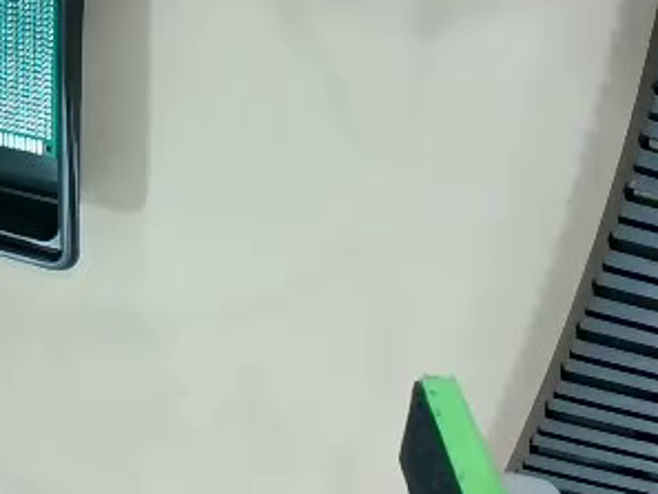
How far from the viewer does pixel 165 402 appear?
0.32 m

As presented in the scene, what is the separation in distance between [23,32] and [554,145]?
0.610 ft

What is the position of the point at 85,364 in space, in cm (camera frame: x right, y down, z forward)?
(-10.1, 5.1, 32.0)

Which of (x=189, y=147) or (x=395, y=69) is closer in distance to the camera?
(x=395, y=69)

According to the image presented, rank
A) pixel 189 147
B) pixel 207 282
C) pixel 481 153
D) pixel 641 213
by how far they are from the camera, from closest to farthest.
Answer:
pixel 641 213, pixel 481 153, pixel 189 147, pixel 207 282

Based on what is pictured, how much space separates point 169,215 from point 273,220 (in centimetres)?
3.9

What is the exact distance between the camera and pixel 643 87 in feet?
0.72

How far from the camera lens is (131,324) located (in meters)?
0.31

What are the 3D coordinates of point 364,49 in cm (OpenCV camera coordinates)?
(1.2, -6.0, 24.0)

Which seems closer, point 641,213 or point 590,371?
point 641,213

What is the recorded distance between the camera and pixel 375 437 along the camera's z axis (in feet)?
0.99

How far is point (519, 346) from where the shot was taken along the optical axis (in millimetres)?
273

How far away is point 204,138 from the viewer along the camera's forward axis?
0.867ft

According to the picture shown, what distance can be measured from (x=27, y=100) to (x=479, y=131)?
0.16m

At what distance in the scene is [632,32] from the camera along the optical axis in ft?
0.72

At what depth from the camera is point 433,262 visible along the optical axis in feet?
0.87

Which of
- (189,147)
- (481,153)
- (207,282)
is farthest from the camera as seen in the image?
(207,282)

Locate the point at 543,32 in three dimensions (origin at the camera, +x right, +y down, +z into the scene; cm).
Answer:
(6.6, -6.2, 22.6)

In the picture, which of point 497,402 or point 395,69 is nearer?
point 395,69

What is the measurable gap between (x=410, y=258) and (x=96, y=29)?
5.21 inches

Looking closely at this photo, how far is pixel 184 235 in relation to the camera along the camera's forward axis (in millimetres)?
283

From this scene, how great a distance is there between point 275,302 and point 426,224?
63mm

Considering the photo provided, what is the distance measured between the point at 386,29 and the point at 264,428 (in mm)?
164
